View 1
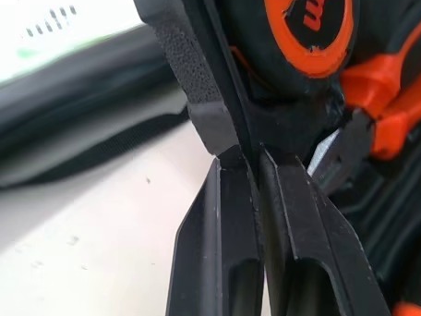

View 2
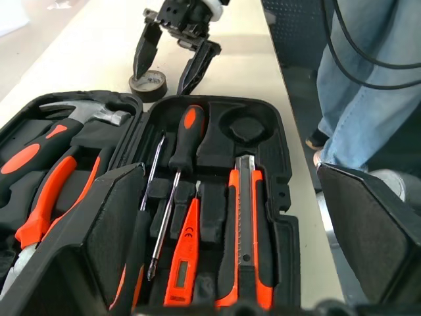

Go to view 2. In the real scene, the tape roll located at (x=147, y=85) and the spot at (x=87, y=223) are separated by 0.300 m, point to point.
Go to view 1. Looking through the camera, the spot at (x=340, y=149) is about 0.119 m away.
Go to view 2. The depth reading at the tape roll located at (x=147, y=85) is 0.336 m.
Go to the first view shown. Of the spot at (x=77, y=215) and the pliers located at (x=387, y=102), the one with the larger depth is the spot at (x=77, y=215).
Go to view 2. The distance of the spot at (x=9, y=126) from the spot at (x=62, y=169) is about 0.096 m.
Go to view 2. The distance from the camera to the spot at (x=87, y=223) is 0.062 m.
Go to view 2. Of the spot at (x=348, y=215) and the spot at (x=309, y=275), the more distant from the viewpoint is the spot at (x=309, y=275).
